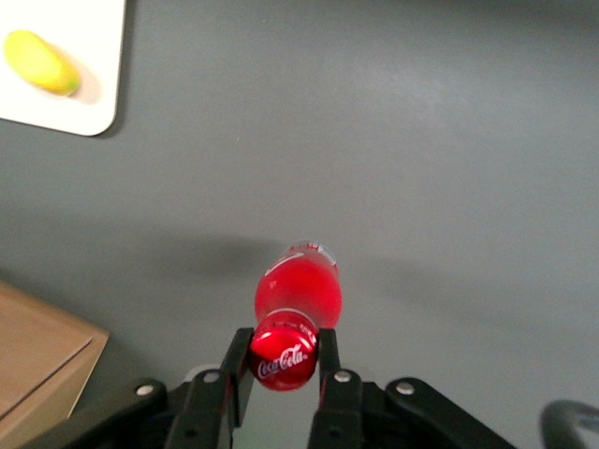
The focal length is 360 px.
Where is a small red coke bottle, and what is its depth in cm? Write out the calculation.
Position in the image: (298, 292)
Edges: (255, 311), (337, 320)
Apparent span = sqrt((337 - 255)^2 + (320 - 311)^2) = 82 px
True span ≈ 4.4 cm
Distance from the camera = focal length * true span / apparent span = 360 * 4.4 / 82 = 19.3 cm
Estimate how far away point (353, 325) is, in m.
0.522
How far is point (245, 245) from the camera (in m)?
0.493
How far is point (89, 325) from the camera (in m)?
0.498
